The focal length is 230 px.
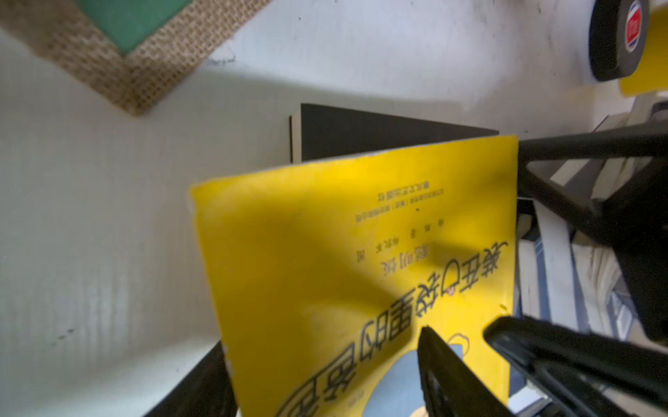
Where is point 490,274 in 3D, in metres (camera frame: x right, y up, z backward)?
(0.082, -0.033, -0.122)

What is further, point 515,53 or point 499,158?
point 515,53

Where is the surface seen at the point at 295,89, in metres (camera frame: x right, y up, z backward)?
(-0.017, 0.051, -0.107)

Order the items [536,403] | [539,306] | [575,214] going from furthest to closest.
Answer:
[536,403] > [539,306] > [575,214]

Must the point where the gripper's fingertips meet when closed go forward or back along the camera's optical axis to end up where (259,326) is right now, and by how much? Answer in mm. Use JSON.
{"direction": "back", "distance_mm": 31}

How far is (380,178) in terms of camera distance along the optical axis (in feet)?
0.262

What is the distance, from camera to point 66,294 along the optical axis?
8.1 centimetres

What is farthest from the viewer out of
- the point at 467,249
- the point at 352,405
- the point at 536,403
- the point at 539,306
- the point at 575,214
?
the point at 536,403

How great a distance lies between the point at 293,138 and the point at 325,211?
5.1cm

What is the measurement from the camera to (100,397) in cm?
9.0

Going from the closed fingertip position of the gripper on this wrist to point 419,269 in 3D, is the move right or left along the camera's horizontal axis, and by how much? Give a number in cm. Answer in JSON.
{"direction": "right", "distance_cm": 3.5}

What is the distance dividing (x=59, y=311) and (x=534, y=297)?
26.2 cm

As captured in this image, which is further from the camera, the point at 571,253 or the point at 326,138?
the point at 571,253

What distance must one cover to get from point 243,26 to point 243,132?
0.039 meters

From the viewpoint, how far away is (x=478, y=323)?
4.72 inches

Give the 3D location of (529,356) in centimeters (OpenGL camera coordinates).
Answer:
(7.0, -5.0, -8.3)

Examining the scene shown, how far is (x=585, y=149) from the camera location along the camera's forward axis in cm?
11.5

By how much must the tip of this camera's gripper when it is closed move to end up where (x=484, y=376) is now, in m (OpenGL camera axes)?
(0.085, -0.038, -0.035)

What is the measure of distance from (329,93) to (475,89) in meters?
0.115

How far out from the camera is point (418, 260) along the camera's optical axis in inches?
3.68

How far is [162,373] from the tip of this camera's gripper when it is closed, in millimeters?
74

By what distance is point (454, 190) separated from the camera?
0.101 meters

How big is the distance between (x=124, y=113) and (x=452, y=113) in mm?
172

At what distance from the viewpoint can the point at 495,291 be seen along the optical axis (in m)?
0.126

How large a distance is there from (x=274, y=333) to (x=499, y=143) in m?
0.128

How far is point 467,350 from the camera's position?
0.387ft

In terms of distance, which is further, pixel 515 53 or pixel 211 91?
pixel 515 53
